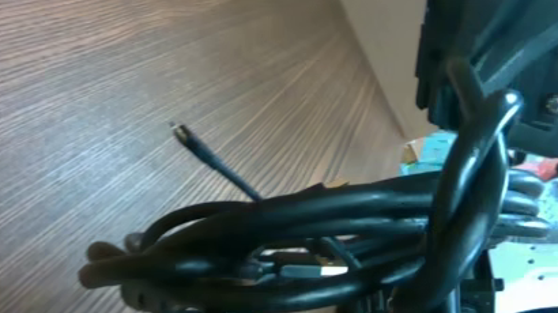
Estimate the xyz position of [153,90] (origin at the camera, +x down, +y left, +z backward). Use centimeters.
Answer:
(-5.4, 10.2, -36.9)

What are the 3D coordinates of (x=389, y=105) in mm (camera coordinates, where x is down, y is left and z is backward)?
(-110, -240, -943)

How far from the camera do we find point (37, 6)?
1.006 feet

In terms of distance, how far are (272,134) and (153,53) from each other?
16.7 centimetres

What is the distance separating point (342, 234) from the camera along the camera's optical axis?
95mm

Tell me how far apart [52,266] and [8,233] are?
2.9cm

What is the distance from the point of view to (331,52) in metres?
0.746

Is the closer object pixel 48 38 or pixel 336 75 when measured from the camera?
pixel 48 38

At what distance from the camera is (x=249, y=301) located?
0.086 metres

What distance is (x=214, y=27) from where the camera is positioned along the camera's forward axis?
1.559 ft

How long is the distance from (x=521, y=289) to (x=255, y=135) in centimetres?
30.4

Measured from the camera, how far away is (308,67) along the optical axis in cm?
64.3

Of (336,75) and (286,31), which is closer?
(286,31)

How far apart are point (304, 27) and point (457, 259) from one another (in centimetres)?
64.1

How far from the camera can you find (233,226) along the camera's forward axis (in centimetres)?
9.4

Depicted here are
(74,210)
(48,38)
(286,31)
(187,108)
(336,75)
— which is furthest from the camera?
(336,75)

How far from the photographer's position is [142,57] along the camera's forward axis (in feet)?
1.213

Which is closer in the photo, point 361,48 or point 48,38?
point 48,38

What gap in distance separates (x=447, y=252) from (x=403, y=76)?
2.903 ft

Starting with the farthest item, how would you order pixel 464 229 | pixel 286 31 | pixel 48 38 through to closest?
pixel 286 31 > pixel 48 38 > pixel 464 229

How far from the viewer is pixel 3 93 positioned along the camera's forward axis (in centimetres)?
26.7

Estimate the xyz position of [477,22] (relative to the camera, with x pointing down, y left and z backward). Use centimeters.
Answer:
(-5.0, -7.4, -16.3)

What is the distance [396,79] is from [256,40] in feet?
1.541
